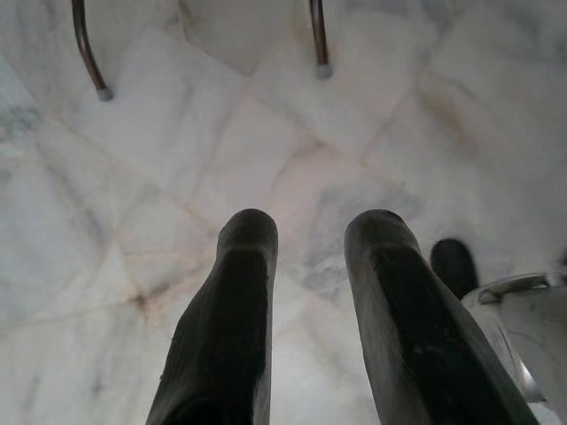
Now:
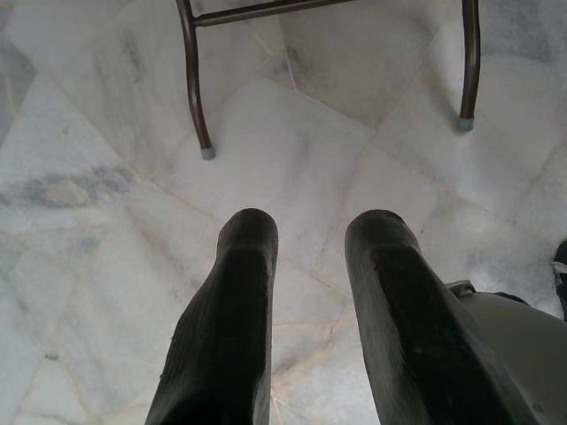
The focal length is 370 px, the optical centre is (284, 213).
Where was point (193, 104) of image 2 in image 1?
[82, 47]
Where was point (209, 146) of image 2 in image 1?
[104, 87]
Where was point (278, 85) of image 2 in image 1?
[170, 35]
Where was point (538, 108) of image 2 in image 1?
[392, 59]
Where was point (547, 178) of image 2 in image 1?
[395, 124]
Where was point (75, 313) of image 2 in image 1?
out of view
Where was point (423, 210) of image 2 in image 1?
[285, 151]
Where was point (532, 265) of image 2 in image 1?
[377, 204]
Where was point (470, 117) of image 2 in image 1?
[325, 63]
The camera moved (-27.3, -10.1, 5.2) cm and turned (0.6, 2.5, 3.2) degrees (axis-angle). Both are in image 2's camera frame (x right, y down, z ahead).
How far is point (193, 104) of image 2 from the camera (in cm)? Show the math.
Match in image 1: (82, 47)
Lens distortion: small
Without the rotation = (82, 47) rotated by (-0.6, -2.5, -3.2) degrees = (52, 60)
Parallax in x = 52 - 193 = -141 px
Pixels from centre = 52 - 284 = -232 px
Depth = (focal length · move right - pixels from centre · move ahead) / parallax = (370 · (-27.3) - (-232) · 5.2) / (-141) = (-10101 - (-1206.4)) / (-141) = -8894.6 / (-141) = 63.1 cm
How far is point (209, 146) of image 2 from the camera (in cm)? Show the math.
Match in image 1: (104, 87)
Lens distortion: small
Without the rotation = (104, 87) rotated by (-0.6, -2.5, -3.2) degrees = (77, 99)
Parallax in x = 77 - 209 = -132 px
Pixels from centre = 77 - 284 = -207 px
Depth = (focal length · move right - pixels from centre · move ahead) / parallax = (370 · (-27.3) - (-207) · 5.2) / (-132) = (-10101 - (-1076.4)) / (-132) = -9024.6 / (-132) = 68.4 cm
